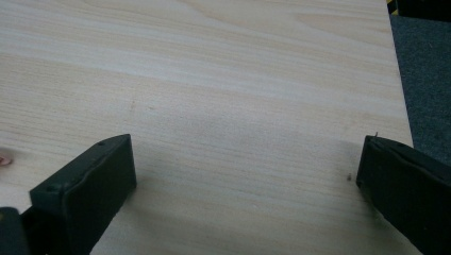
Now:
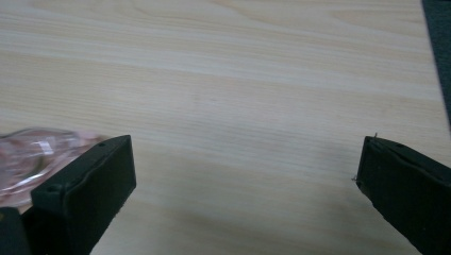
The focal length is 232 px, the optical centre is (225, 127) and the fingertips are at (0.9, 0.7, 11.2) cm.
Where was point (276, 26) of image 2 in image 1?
[234, 26]
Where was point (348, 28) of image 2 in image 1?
[312, 33]
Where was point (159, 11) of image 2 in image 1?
[102, 1]
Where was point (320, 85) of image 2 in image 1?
[278, 95]
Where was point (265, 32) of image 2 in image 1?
[221, 32]
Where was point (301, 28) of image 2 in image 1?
[262, 30]
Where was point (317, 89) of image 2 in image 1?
[274, 100]
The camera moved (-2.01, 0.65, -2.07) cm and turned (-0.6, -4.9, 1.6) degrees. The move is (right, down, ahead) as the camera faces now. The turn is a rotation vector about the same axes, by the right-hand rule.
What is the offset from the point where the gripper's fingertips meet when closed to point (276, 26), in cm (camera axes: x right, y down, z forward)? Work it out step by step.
Match in image 1: (234, 26)
Lens distortion: small
Corrected for the turn = (234, 26) rotated by (0.6, 4.9, -1.6) degrees = (251, 22)
Shift in x = 251 − 276 = -25 px
Pixels from centre = 251 − 225 = 26 px
Depth = (focal length × move right − pixels from centre × move ahead) ÷ shift = (232 × (-2.01) − 26 × (-2.07)) ÷ (-25) = (-466.32 − (-53.82)) ÷ (-25) = -412.5 ÷ (-25) = 16.5 cm
Right of the camera = (x − centre x) × depth ÷ focal length = (276 − 225) × 16.5 ÷ 232 = 3.6 cm
Down from the camera = (y − centre y) × depth ÷ focal length = (26 − 127) × 16.5 ÷ 232 = -7.2 cm
From the fingertips = (right, down, depth) − fingertips = (3.6, -7.2, 16.5) − (0.9, 0.7, 11.2) = (2.7, -7.9, 5.3) cm
Between the fingers? no
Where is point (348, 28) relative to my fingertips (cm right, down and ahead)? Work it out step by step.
Match in image 1: (312, 33)
Lens distortion: small
Corrected for the turn = (312, 33) rotated by (0.6, 4.9, -1.6) degrees = (333, 24)
Shift in x = 333 − 348 = -15 px
Pixels from centre = 333 − 225 = 108 px
Depth = (focal length × move right − pixels from centre × move ahead) ÷ shift = (232 × (-2.01) − 108 × (-2.07)) ÷ (-15) = (-466.32 − (-223.56)) ÷ (-15) = -242.76 ÷ (-15) = 16.2 cm
Right of the camera = (x − centre x) × depth ÷ focal length = (348 − 225) × 16.2 ÷ 232 = 8.6 cm
Down from the camera = (y − centre y) × depth ÷ focal length = (28 − 127) × 16.2 ÷ 232 = -6.9 cm
From the fingertips = (right, down, depth) − fingertips = (8.6, -6.9, 16.2) − (0.9, 0.7, 11.2) = (7.7, -7.6, 5.0) cm
Between the fingers? no
